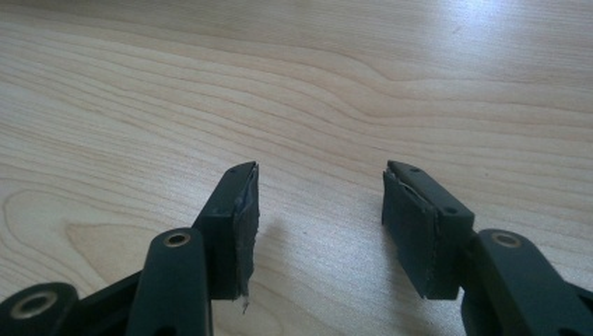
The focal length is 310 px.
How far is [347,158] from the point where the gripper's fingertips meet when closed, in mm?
23

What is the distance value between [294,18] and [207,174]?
0.115 meters

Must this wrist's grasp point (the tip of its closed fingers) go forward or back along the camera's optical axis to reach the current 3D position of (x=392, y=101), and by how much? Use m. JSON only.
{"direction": "forward", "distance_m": 0.029}

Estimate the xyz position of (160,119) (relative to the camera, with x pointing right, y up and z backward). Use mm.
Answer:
(-70, 25, -157)

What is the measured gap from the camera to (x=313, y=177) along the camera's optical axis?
0.415 feet

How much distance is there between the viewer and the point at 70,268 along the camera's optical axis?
0.389ft

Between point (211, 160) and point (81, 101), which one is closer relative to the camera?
point (211, 160)

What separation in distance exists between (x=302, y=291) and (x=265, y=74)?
11.2 centimetres

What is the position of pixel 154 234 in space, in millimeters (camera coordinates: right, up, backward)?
(-57, -27, -122)

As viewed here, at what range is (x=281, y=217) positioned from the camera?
0.119 m

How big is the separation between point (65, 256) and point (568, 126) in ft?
0.689

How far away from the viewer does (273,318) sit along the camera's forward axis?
3.90 inches

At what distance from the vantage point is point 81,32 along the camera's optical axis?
21.8 centimetres

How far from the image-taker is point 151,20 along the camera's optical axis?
0.693 feet

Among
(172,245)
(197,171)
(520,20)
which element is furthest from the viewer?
(520,20)

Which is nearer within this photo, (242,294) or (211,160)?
(242,294)

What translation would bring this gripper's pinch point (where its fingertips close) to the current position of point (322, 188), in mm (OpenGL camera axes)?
(2, -2, -11)

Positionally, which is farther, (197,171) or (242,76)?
(242,76)

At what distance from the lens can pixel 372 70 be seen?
0.154 m

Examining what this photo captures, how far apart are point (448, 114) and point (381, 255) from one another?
71mm

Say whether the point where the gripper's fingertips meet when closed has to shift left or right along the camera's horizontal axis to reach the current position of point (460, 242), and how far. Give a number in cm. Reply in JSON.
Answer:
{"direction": "right", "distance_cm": 2.8}

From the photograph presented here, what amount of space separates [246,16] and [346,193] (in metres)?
0.142

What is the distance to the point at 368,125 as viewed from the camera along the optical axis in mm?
136

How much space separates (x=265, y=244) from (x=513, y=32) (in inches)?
6.38

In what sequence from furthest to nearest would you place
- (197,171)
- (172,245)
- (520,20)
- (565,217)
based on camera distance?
1. (520,20)
2. (197,171)
3. (565,217)
4. (172,245)

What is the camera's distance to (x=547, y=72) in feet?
0.453

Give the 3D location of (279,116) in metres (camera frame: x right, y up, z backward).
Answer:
(-0.008, 0.024, -0.146)
